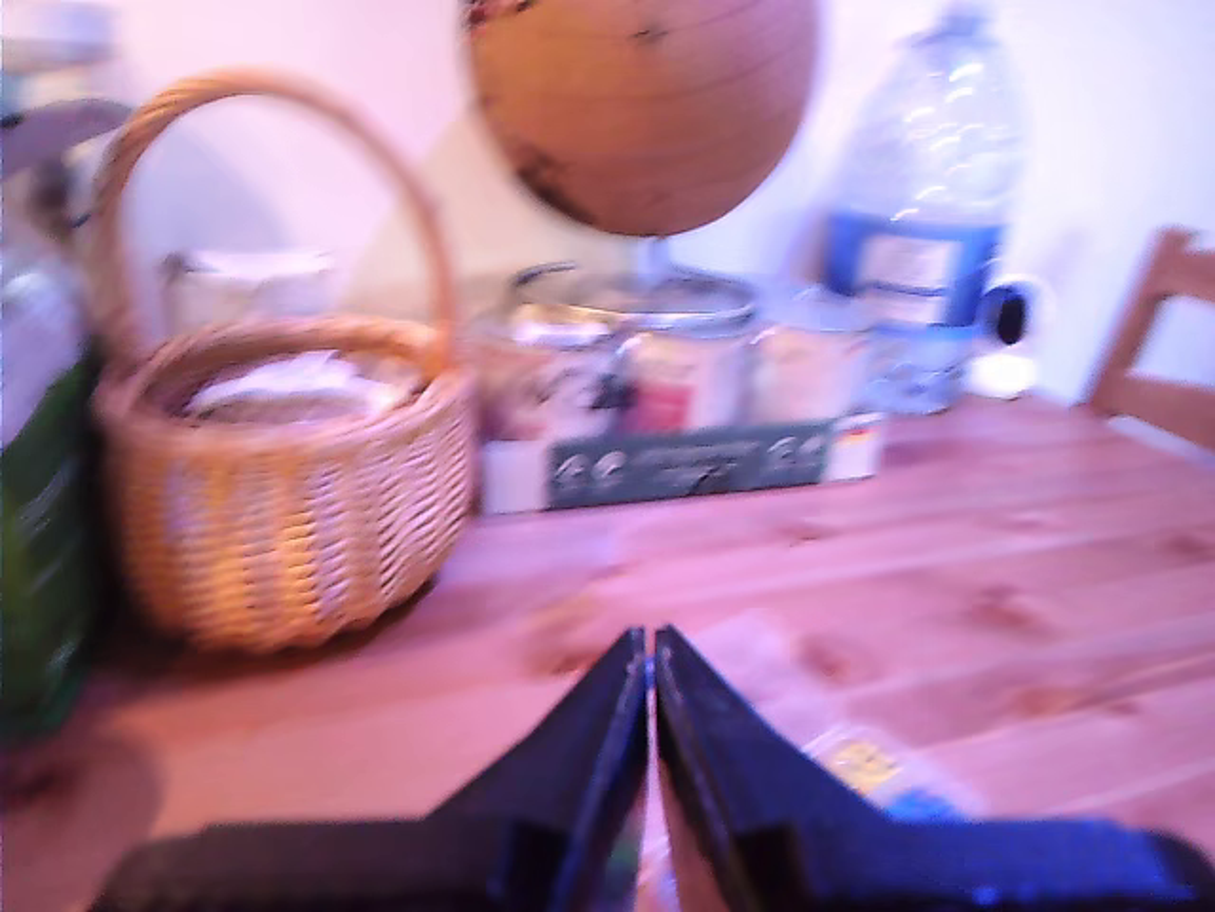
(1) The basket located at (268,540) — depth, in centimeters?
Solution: 38.5 cm
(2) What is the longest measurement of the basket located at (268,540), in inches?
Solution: 10.5 in
